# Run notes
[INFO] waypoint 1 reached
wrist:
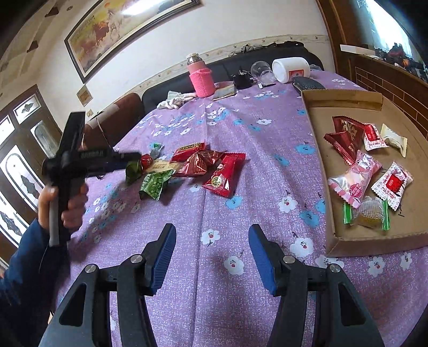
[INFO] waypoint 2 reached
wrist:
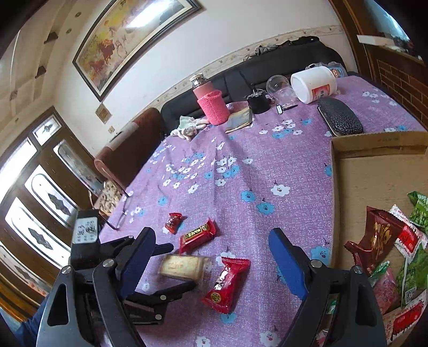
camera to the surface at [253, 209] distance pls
8.4 inches

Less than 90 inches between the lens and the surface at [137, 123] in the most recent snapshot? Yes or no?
yes

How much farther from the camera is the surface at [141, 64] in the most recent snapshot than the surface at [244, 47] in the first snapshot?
9.4 inches

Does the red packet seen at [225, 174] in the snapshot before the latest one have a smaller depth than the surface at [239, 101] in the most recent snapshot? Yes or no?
yes

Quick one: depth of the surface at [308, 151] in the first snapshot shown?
7.5 inches

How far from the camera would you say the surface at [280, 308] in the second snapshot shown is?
4.6 inches

